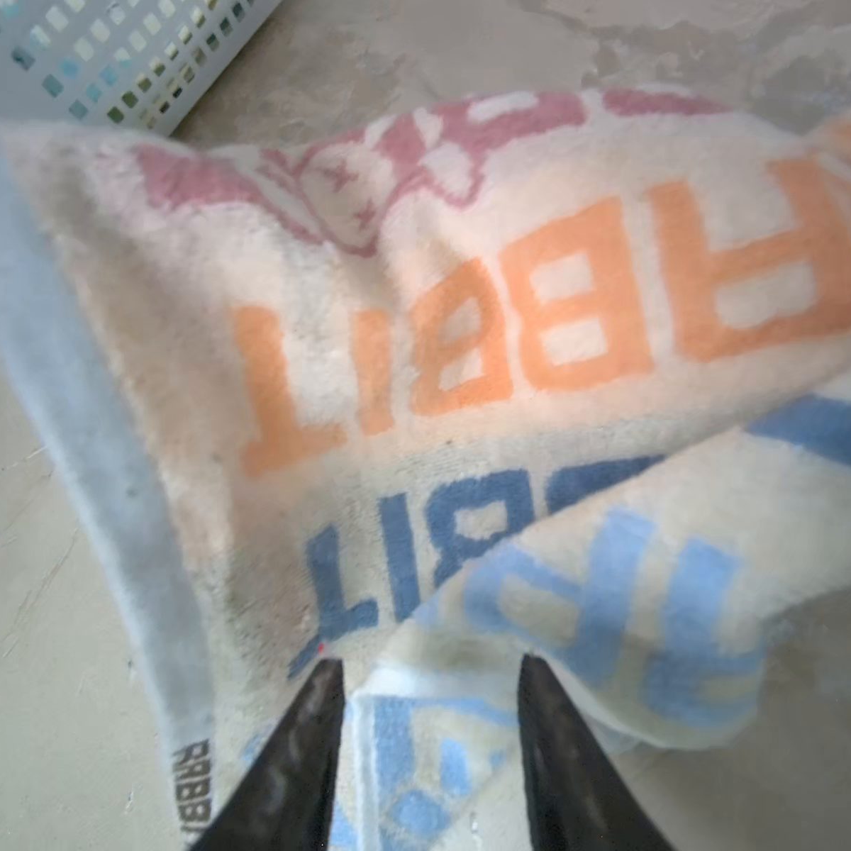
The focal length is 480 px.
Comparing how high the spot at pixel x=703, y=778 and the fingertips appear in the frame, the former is lower.
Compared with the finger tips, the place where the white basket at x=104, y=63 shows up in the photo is higher.
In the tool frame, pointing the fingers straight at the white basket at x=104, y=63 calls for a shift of 14.9 cm left and 12.6 cm up.
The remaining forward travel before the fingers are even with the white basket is 20.9 cm.
